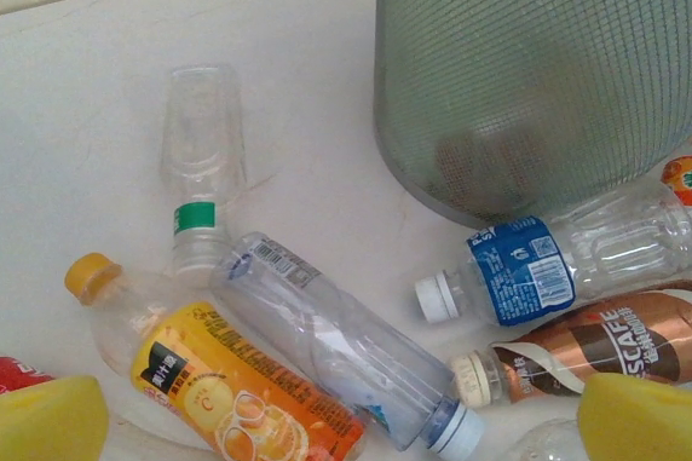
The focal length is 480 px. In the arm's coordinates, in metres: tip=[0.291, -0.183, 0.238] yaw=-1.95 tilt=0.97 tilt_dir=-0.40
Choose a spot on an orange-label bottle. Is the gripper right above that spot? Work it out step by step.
Orange-label bottle: pixel (283, 433)
Going straight down, the gripper lands at: (332, 455)
Error right in the image ≈ -0.024 m
Error up in the image ≈ 0.010 m
Image right, in the arm's axes = (cos(yaw), sin(yaw)) = (cos(-1.95), sin(-1.95)) = (-0.370, -0.929)
Image up, in the arm's axes = (-sin(yaw), cos(yaw)) = (0.929, -0.370)
Move = error right × image right + error up × image up = -0.024 × (-0.370, -0.929) + 0.010 × (0.929, -0.370) = (0.018, 0.019) m
New position = tip + move = (0.291, -0.183) + (0.018, 0.019) = (0.309, -0.164) m
Length of the move = √(0.018² + 0.019²) = 0.026 m
Lined up (within 0.02 m)? 0.026 ≥ 0.02, so no
